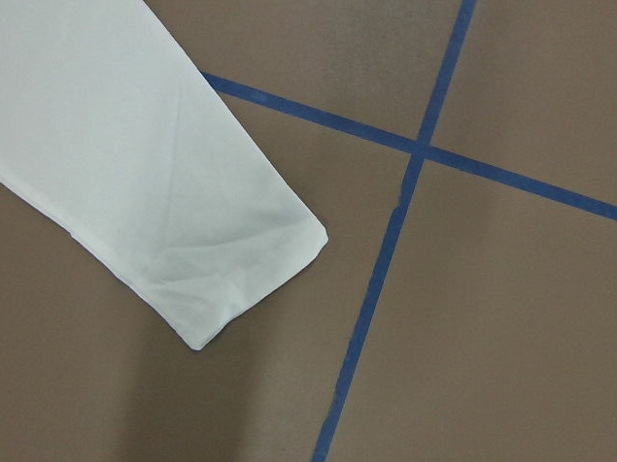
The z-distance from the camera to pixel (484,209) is 12.6 inches.
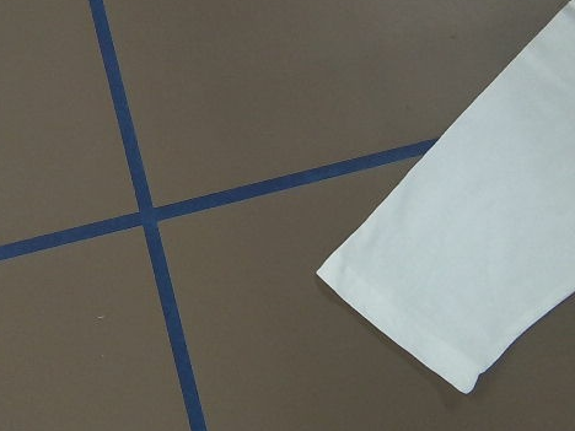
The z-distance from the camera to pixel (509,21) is 17.9 inches.
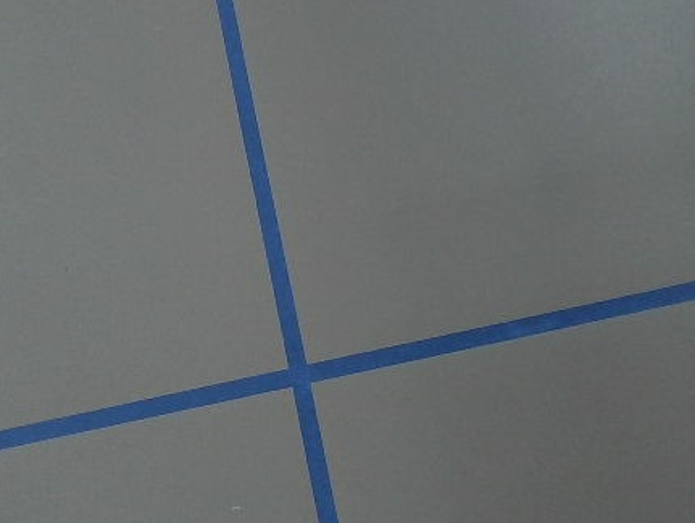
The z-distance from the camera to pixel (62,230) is 16.7 inches.
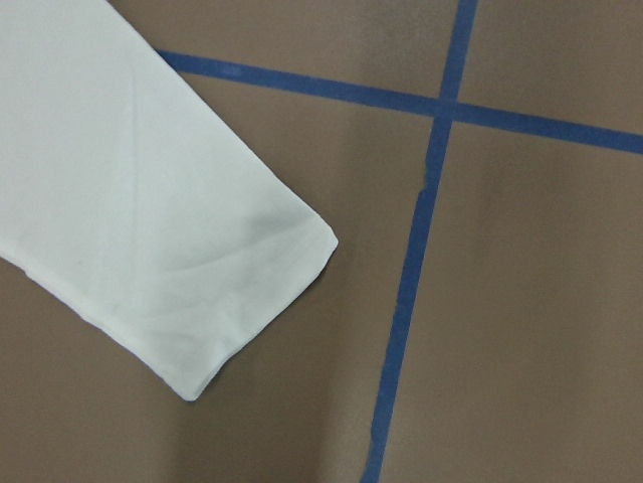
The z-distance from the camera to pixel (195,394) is 10.2 inches.
